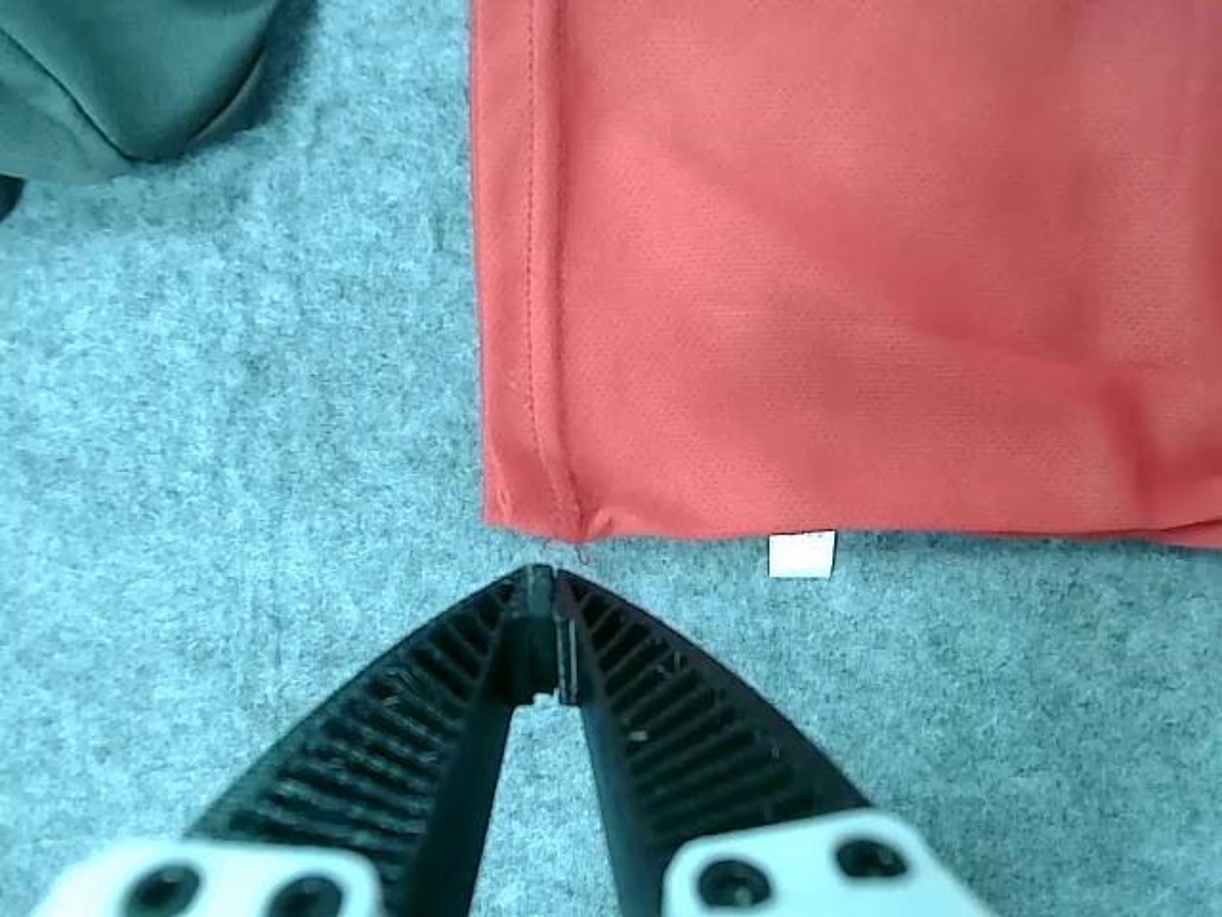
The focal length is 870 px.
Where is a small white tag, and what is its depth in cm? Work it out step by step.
Location: (802, 554)
Edges: (768, 555), (833, 555)
Span in pixels = 833 - 768 = 65 px
True span ≈ 1.5 cm
Distance from the camera = focal length × true span / span in pixels = 870 × 1.5 / 65 = 20.1 cm
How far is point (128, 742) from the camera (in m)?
0.21
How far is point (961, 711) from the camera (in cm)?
20.7
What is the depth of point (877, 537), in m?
0.20
